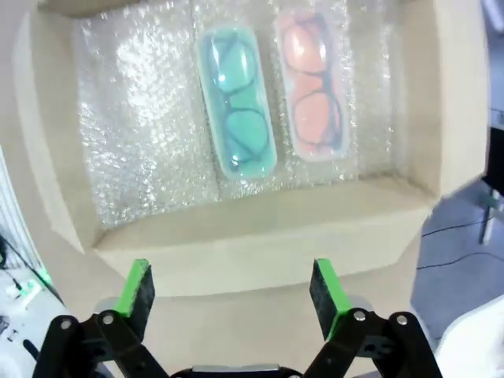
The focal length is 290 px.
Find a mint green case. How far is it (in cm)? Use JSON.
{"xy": [230, 70], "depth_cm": 26.3}
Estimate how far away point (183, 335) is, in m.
0.43
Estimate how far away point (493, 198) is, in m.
1.15
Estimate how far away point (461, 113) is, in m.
0.21
